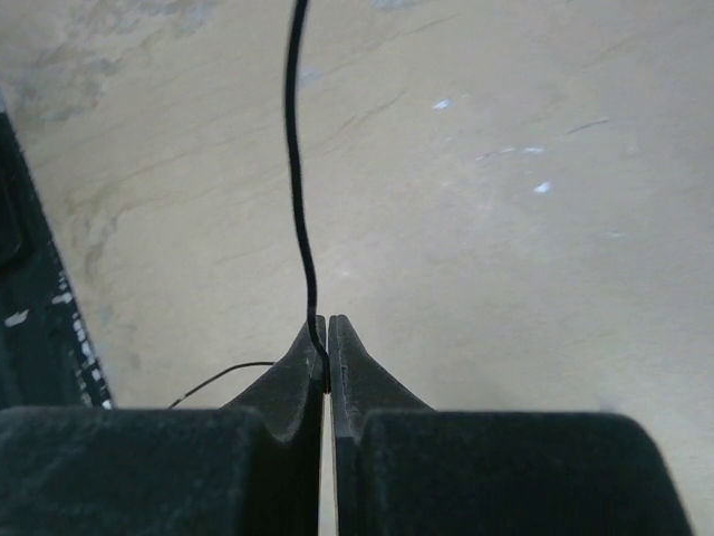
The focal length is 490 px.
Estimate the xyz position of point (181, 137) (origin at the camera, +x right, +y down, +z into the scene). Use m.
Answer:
(-0.107, -0.079, 0.290)

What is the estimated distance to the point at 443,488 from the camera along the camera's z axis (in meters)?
0.031

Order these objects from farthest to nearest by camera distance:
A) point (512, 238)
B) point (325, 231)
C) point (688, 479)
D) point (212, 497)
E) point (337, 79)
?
1. point (337, 79)
2. point (325, 231)
3. point (512, 238)
4. point (688, 479)
5. point (212, 497)

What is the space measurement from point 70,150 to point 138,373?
0.166 m

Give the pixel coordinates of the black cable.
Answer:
[296,168]

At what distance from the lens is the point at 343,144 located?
0.870ft

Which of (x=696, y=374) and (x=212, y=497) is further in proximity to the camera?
(x=696, y=374)

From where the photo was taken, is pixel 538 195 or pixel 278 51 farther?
pixel 278 51

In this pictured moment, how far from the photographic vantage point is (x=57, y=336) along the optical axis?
9.82 inches

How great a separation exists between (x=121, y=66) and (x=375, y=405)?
0.339m

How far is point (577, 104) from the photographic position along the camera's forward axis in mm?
247

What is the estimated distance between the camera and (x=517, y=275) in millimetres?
219

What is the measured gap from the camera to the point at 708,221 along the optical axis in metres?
0.213

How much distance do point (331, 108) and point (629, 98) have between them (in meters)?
0.151

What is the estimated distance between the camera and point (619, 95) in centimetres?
24.4

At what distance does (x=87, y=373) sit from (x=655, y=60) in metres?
0.326

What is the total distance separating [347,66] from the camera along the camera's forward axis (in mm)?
286

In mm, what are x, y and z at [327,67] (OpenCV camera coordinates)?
(-18, -119, 289)
